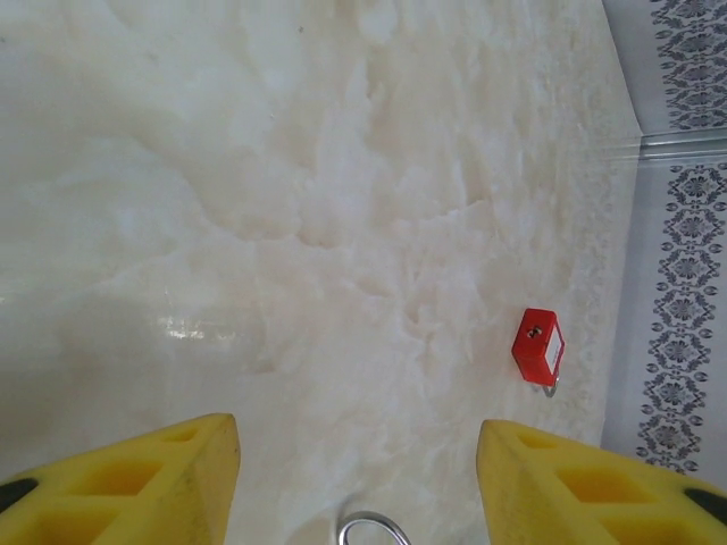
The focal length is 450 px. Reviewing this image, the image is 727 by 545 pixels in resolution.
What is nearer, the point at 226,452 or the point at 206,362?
the point at 226,452

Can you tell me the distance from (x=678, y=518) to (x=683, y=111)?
0.705 m

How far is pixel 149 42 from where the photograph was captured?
0.107 metres

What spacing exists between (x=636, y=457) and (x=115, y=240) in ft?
2.429

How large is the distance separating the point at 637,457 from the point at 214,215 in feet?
2.361

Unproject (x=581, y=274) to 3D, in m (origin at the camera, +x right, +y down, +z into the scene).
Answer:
(0.224, -0.002, 0.443)

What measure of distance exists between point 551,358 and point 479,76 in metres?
0.196

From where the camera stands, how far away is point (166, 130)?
11.2 centimetres

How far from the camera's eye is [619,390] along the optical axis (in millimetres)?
652

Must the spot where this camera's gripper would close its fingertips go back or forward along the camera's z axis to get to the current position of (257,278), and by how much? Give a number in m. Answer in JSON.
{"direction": "forward", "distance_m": 0.044}

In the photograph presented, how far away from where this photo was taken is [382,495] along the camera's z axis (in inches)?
7.92

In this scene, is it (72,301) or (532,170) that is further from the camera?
(532,170)

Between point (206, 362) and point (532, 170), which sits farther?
point (532, 170)

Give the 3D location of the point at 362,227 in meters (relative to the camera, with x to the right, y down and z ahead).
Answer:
(0.003, -0.019, 0.175)

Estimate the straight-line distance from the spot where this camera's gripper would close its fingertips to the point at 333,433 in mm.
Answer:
83

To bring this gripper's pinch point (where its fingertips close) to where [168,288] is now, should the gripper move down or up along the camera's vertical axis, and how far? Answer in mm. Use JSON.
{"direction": "up", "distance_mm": 31}

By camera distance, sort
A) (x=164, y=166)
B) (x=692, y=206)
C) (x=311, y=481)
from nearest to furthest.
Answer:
(x=164, y=166) < (x=311, y=481) < (x=692, y=206)

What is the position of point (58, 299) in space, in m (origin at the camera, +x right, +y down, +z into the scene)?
(-0.065, 0.005, 0.097)

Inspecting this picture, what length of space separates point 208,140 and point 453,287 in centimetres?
15.3

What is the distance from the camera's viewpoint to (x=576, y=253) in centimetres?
42.1

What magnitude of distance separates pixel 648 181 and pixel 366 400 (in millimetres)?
691

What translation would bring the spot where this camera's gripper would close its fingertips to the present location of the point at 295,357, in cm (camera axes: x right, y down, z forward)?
(-2.1, -0.7, 5.9)

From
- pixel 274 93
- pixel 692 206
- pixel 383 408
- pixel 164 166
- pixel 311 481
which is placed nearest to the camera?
pixel 164 166

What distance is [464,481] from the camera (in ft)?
0.883

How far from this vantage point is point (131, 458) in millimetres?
71

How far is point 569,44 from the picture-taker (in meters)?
0.353

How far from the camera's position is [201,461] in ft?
0.240
